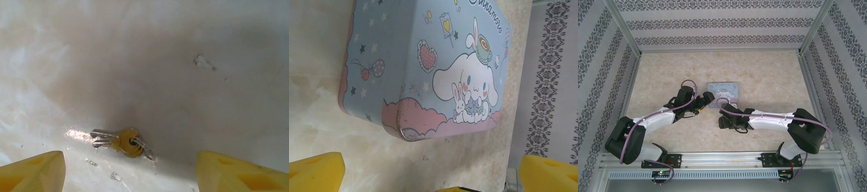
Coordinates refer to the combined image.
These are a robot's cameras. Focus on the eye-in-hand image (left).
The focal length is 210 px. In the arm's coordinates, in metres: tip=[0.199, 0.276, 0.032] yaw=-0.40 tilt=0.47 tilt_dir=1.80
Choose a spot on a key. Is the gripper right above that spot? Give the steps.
Key: at (121, 142)
Going straight down, the gripper lands at: (142, 142)
Error right in the image ≈ -0.011 m
Error up in the image ≈ -0.002 m
Image right, in the arm's axes = (cos(yaw), sin(yaw)) = (cos(-0.40), sin(-0.40)) = (0.921, -0.389)
Image up, in the arm's axes = (-sin(yaw), cos(yaw)) = (0.389, 0.921)
Move = error right * image right + error up * image up = -0.011 * (0.921, -0.389) + (-0.002) * (0.389, 0.921) = (-0.011, 0.002) m
New position = tip + move = (0.199, 0.276) + (-0.011, 0.002) = (0.188, 0.278) m
Distance to move = sqrt((-0.011)^2 + 0.002^2) = 0.011 m
Lined up (within 0.02 m)? 0.011 < 0.02, so yes
